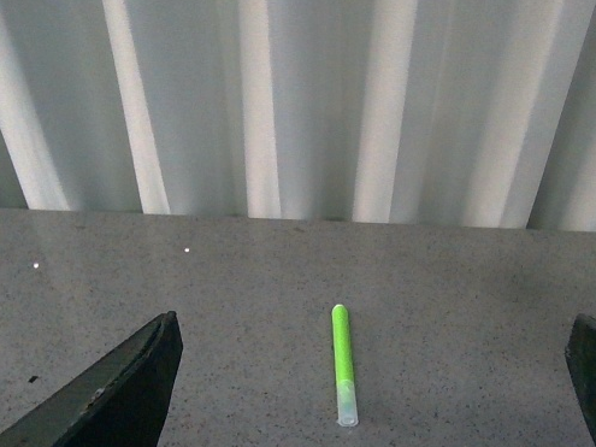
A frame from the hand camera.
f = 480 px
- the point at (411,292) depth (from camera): 534 mm
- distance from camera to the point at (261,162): 626 mm
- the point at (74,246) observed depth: 611 mm
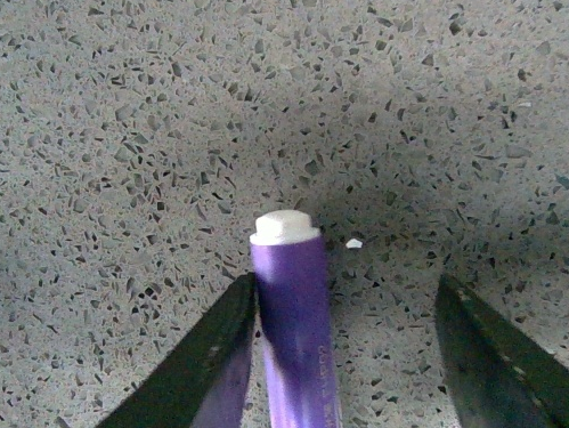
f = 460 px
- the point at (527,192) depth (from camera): 99 mm
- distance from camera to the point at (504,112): 99 mm
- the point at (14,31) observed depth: 118 mm
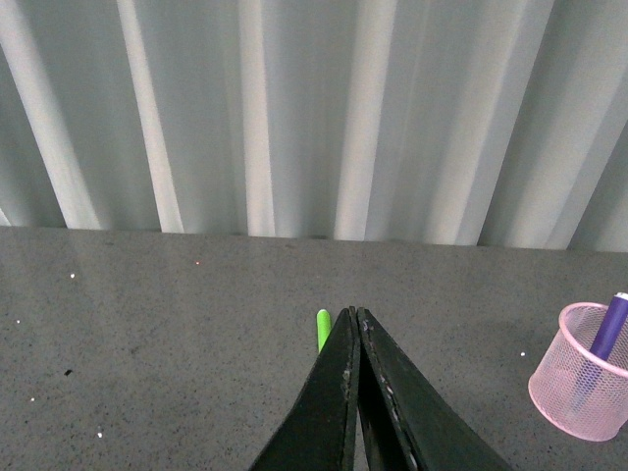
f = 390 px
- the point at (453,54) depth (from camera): 529 mm
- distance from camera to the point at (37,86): 524 mm
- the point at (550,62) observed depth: 537 mm
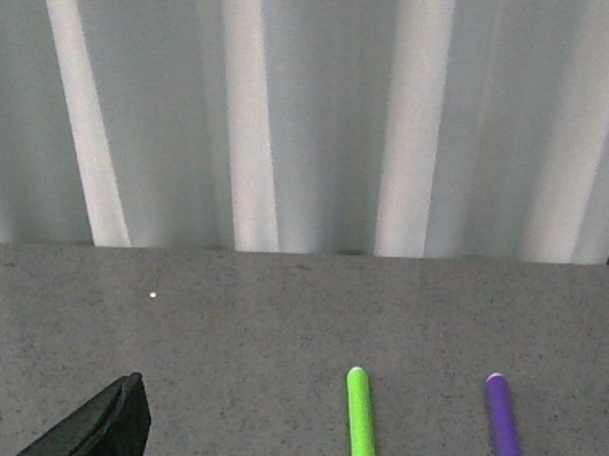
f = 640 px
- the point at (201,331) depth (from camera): 551 mm
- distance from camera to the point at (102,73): 578 mm
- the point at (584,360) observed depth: 516 mm
